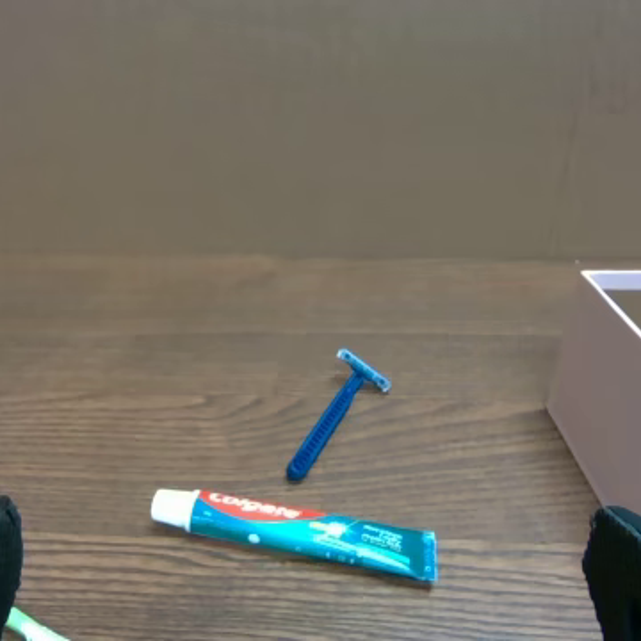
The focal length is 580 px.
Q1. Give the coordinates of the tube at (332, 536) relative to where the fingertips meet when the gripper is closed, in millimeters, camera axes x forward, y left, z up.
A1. (186, -12, -71)

